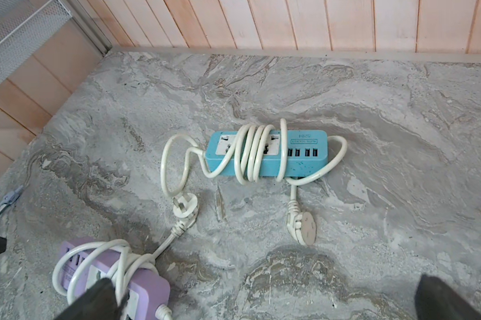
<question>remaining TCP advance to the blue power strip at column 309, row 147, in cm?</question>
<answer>I'd say 27.8 centimetres.</answer>
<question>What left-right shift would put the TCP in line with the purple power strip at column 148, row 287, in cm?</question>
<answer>About 13.8 centimetres left.</answer>
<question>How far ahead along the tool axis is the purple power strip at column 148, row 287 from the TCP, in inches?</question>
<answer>Approximately 6.6 inches.</answer>
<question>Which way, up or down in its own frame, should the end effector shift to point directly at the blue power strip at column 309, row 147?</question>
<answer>Go down.</answer>
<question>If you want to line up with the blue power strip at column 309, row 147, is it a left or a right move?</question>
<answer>Right, as far as I can tell.</answer>
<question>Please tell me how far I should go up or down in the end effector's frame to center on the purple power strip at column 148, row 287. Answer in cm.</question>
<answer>Go 22.3 centimetres down.</answer>
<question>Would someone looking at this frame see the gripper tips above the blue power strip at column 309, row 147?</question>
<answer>No.</answer>
